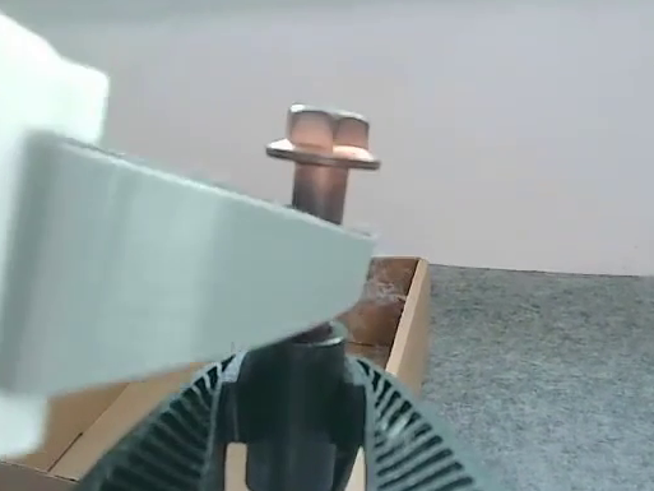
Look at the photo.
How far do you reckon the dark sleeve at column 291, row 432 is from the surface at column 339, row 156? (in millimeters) 53
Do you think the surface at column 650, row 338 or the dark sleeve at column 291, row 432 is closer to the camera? dark sleeve at column 291, row 432
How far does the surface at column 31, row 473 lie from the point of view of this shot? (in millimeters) 229
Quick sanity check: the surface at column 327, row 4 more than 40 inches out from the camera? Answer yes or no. no
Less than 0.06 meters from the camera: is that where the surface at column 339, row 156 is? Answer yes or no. no
